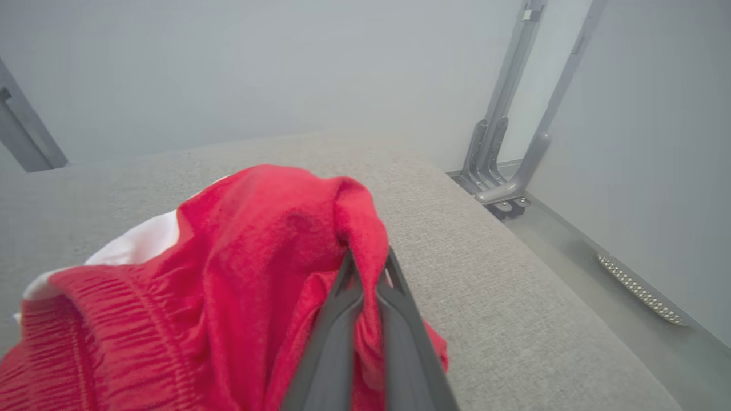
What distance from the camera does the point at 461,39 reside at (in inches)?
24.18

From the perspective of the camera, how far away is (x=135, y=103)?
1.631ft

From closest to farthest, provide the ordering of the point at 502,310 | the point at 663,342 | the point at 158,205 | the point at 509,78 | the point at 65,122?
1. the point at 502,310
2. the point at 158,205
3. the point at 65,122
4. the point at 663,342
5. the point at 509,78

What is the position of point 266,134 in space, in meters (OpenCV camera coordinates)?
(-0.212, -0.207, 0.617)

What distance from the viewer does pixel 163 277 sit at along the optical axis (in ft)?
0.421

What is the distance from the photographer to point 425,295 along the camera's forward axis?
0.185 m

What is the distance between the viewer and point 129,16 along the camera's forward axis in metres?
0.418

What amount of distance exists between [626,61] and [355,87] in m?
0.518

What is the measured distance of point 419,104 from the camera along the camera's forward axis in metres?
0.691

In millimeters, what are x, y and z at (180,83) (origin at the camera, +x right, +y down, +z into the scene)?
(-329, -263, 501)

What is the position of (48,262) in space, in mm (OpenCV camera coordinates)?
(-213, 23, 182)

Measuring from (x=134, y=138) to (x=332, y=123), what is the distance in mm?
394

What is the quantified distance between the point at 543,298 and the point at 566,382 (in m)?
0.058

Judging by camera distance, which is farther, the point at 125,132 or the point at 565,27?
the point at 565,27

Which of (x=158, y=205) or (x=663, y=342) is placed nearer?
(x=158, y=205)

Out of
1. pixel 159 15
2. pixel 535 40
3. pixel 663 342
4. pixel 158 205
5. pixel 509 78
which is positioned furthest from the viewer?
pixel 509 78

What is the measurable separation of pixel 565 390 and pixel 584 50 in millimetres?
698

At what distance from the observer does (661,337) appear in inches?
21.90

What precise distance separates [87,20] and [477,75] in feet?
2.493

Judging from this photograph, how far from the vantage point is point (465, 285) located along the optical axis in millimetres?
196

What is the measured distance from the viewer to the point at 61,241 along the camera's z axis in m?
0.198

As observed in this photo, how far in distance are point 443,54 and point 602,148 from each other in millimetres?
396

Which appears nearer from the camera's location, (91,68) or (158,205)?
(158,205)
